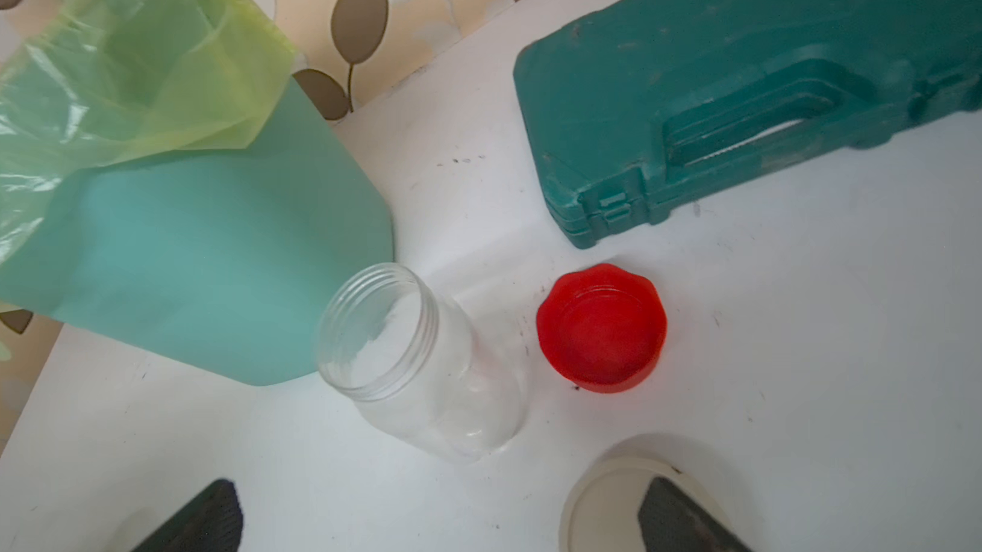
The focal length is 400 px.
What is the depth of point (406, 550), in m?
0.262
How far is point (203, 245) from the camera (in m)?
0.230
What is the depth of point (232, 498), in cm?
9.8
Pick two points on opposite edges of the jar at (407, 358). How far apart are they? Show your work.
Actual span ≈ 13.4 cm
Edge pixels: (338, 291), (499, 447)
Apparent span = sqrt((499 - 338)^2 + (447 - 291)^2) = 224 px
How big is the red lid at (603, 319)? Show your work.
Actual span ≈ 7.2 cm
Edge pixels: (578, 384), (623, 270)
Apparent span = sqrt((623 - 578)^2 + (384 - 270)^2) = 123 px
